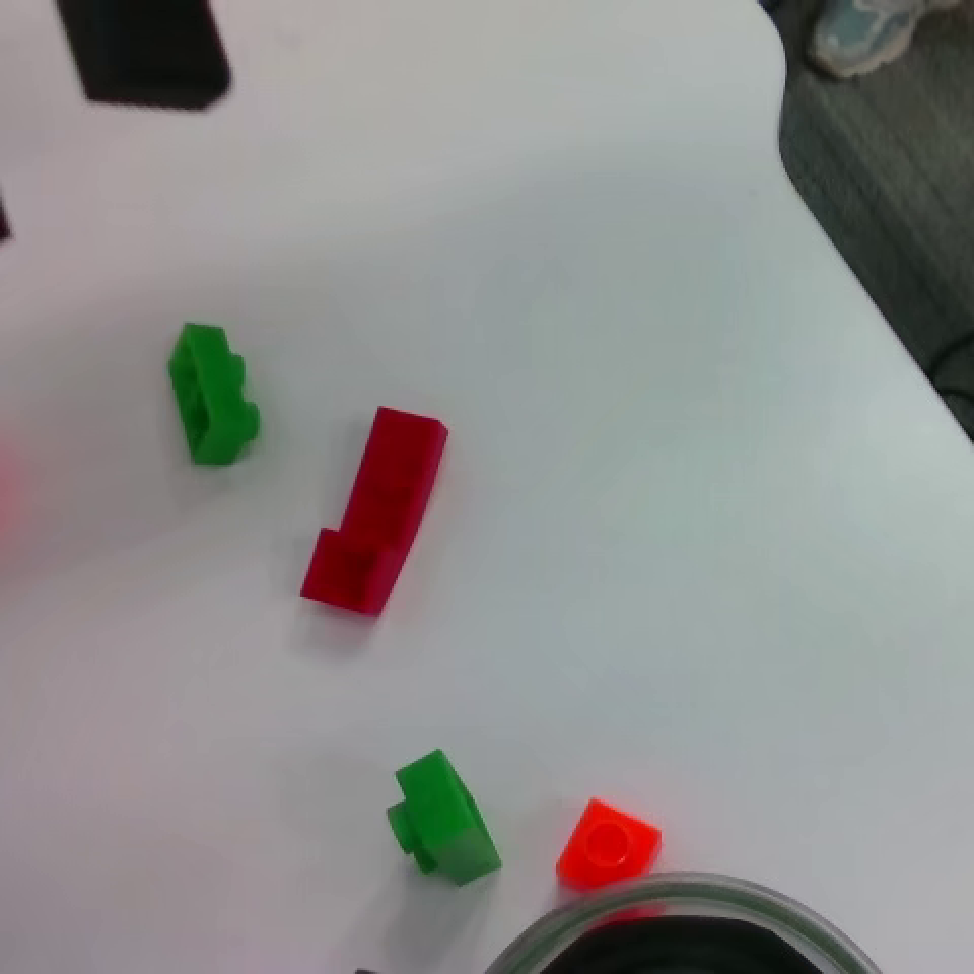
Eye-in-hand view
Operator: Scanning the photo from the right edge inward, does the small red block seen at [611, 847] show up later than the green block seen at [439, 826]?
Robot: No
Operator: Which way in the image should the green block seen at [439, 826] be dragged so it ends up nearer the small red block seen at [611, 847], right or left?
Robot: Right
